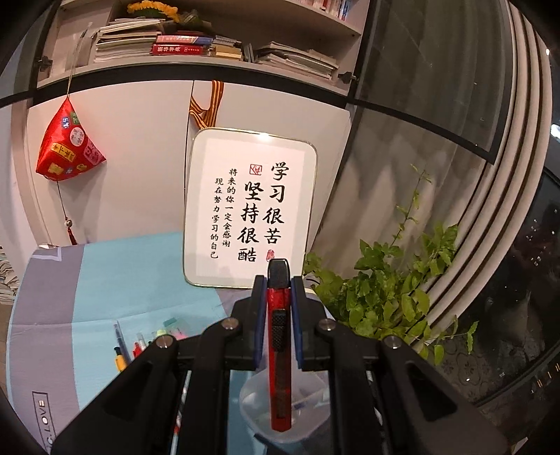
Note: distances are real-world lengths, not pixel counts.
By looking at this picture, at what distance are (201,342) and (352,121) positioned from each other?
2.625 feet

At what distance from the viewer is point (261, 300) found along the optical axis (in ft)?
0.314

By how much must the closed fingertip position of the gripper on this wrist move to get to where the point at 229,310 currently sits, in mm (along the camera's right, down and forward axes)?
(-76, 86, 162)

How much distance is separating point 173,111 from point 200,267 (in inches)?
15.35

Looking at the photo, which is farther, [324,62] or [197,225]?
[324,62]

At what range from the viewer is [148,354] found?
54 millimetres

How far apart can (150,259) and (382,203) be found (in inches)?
28.23

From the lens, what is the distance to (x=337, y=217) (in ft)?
2.953

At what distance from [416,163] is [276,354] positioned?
0.698 metres

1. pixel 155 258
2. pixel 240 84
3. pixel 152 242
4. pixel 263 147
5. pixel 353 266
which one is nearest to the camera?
pixel 263 147

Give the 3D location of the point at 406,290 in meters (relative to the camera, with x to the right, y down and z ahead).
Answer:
(0.359, 0.176, 0.521)

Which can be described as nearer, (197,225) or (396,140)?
(197,225)

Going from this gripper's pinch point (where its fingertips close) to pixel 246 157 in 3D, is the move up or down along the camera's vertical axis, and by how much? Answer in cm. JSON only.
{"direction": "up", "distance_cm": 13.8}

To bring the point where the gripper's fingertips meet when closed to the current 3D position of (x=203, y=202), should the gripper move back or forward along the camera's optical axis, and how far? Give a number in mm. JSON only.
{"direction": "forward", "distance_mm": 164}

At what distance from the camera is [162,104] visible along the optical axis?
0.395 meters

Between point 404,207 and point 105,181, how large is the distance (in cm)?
92.1

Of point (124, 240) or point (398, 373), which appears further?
point (124, 240)

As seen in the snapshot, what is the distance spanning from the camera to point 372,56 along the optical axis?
0.529 meters

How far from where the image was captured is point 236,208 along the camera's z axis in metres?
0.308

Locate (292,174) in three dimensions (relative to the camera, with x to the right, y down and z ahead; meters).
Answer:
(0.017, -0.083, 0.319)

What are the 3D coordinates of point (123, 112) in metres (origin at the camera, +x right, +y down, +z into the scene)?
(-0.380, -0.279, 0.353)

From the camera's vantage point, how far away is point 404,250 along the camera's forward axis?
64.0cm

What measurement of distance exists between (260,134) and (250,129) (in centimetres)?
28.8

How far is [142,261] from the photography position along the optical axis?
0.320 metres

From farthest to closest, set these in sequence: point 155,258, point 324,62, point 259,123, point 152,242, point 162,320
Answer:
point 324,62
point 259,123
point 152,242
point 155,258
point 162,320

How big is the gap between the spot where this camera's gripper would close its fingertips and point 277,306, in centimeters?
2.4

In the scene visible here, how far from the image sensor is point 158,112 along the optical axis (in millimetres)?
403
